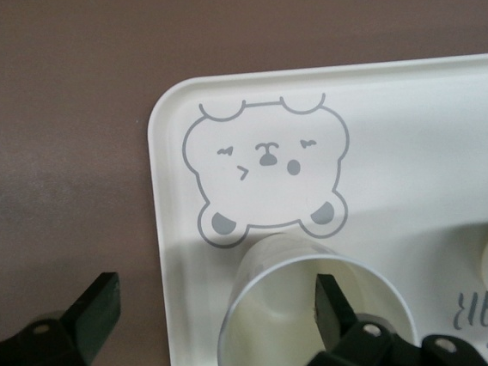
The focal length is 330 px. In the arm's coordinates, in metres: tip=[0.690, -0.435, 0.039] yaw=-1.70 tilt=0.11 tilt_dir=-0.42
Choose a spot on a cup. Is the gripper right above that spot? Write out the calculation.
Cup: at (268, 330)
Where the gripper would land: (219, 267)
Error right in the image ≈ 0.029 m
Error up in the image ≈ -0.039 m
Image right, in the arm's axes = (cos(yaw), sin(yaw)) = (cos(-1.70), sin(-1.70)) = (-0.129, -0.992)
Image up, in the arm's axes = (-sin(yaw), cos(yaw)) = (0.992, -0.129)
Move = error right × image right + error up × image up = 0.029 × (-0.129, -0.992) + (-0.039) × (0.992, -0.129) = (-0.042, -0.024) m
Goal = tip + move = (0.690, -0.435) + (-0.042, -0.024) = (0.648, -0.459) m
Distance to move = √((-0.042)² + (-0.024)²) = 0.048 m
Lined up (within 0.02 m)? 0.048 ≥ 0.02, so no
